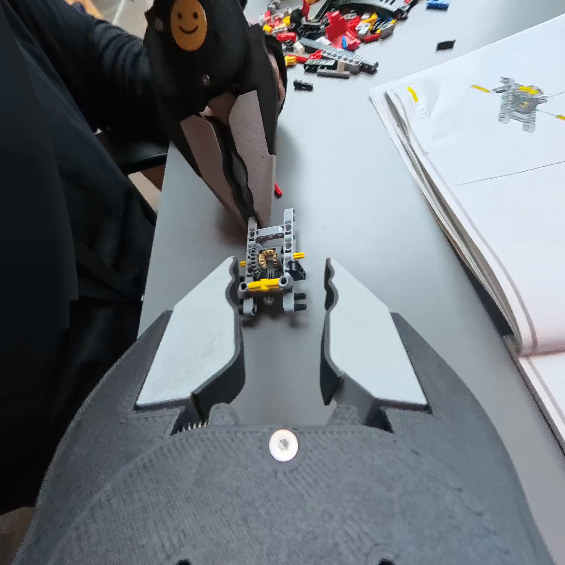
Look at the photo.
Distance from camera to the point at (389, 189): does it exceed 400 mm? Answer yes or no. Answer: no
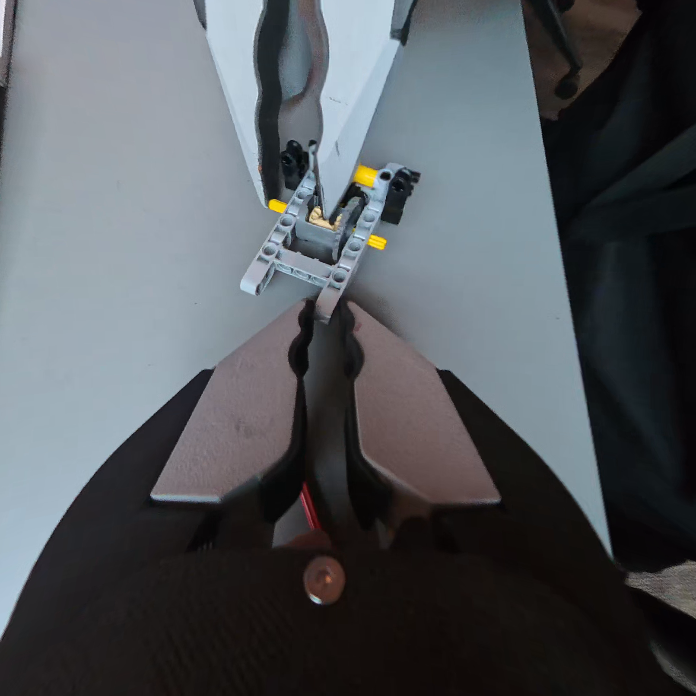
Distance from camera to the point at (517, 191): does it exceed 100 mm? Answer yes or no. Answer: yes
